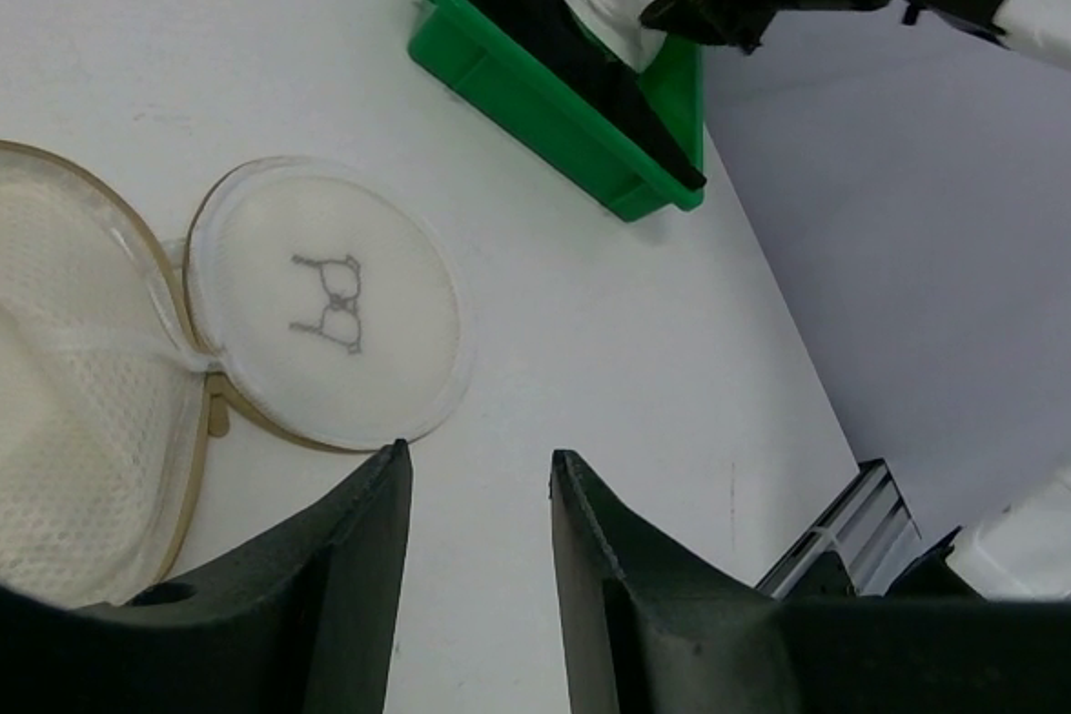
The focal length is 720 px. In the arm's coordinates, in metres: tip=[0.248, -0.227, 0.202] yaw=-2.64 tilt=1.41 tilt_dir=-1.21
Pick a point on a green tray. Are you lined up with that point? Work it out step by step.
Green tray: pixel (459, 44)
Where the gripper would land if lowered straight down: (183, 586)
Offset right in the picture ≈ 0.081 m
Offset up in the picture ≈ 0.335 m
Picture right, in the arm's axes = (cos(yaw), sin(yaw)) = (cos(-2.64), sin(-2.64)) = (-0.877, -0.481)
Picture up, in the arm's axes = (-sin(yaw), cos(yaw)) = (0.481, -0.877)
Move = offset right × picture right + offset up × picture up = 0.081 × (-0.877, -0.481) + 0.335 × (0.481, -0.877) = (0.090, -0.333) m
New position = tip + move = (0.248, -0.227) + (0.090, -0.333) = (0.338, -0.560) m
Distance to move = √(0.090² + (-0.333)²) = 0.345 m
Lined up (within 0.02 m)? 0.345 ≥ 0.02, so no
